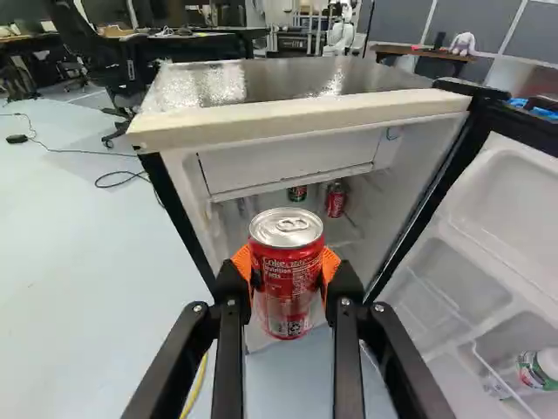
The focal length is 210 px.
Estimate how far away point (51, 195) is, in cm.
134.0
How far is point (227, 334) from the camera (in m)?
0.108
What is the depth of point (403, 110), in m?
0.264
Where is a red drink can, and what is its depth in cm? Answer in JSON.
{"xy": [286, 271], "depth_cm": 15.1}
